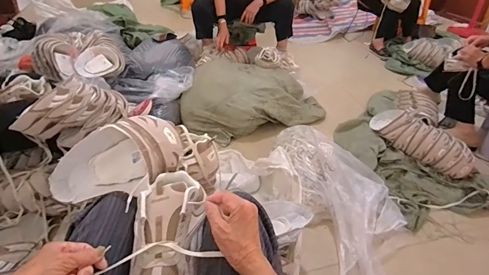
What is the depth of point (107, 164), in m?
0.61
